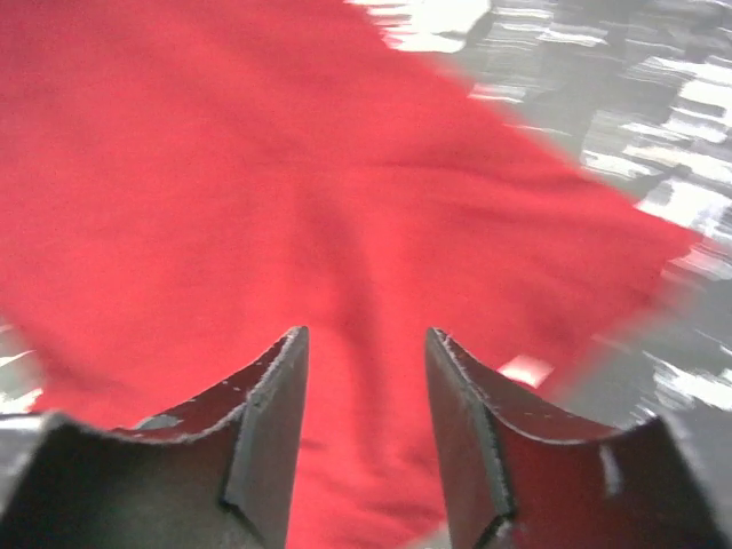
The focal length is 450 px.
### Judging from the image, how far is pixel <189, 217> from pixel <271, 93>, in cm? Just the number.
10.0

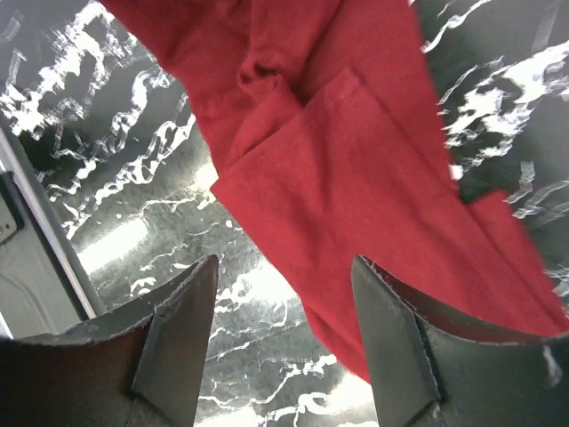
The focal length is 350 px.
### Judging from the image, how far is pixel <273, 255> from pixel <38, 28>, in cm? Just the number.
36.0

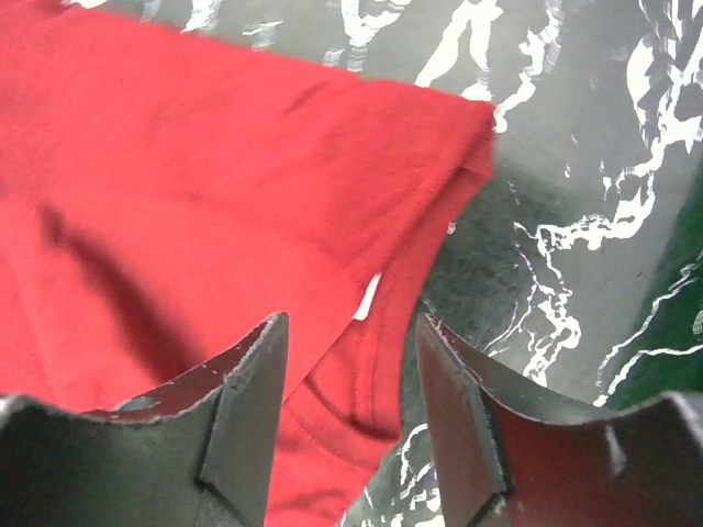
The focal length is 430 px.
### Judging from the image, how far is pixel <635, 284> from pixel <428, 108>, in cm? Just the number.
15.1

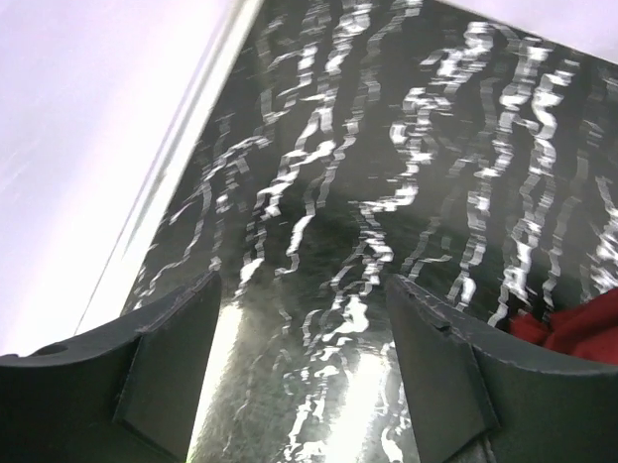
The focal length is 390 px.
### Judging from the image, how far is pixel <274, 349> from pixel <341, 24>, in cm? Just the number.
39.7

